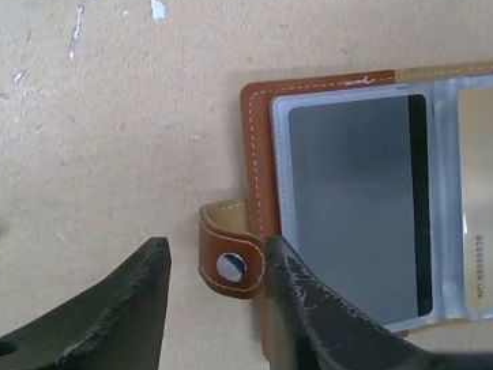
To centre the card holder at <396, 176> in view, should the wrist camera pan left or right?
Answer: right
Swinging the camera left or right: which one points it more at the card holder at <396, 176>?
Answer: right
